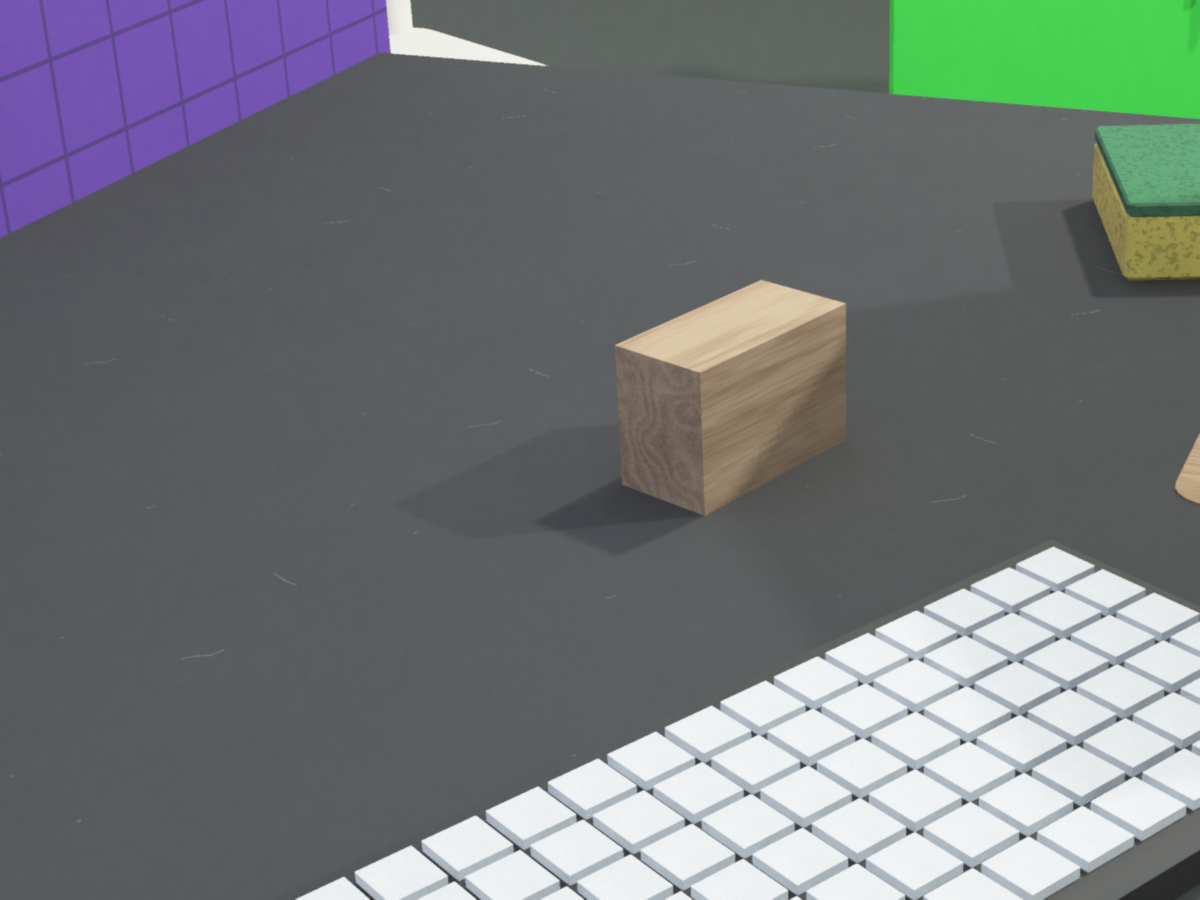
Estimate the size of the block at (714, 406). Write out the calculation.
True size ≈ 8.6 cm
Edges: (620, 448), (845, 348)
Apparent size = sqrt((845 - 620)^2 + (448 - 348)^2) = 246 px
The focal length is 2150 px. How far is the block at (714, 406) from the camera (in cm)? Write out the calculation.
Depth = focal length * true size / apparent size = 2150 * 8.6 / 246 = 75.2 cm
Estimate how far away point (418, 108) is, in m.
1.164
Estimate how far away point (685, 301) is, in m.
0.886
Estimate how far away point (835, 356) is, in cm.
73.9
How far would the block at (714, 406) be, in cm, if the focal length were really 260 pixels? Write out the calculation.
Depth = focal length * true size / apparent size = 260 * 8.6 / 246 = 9.1 cm
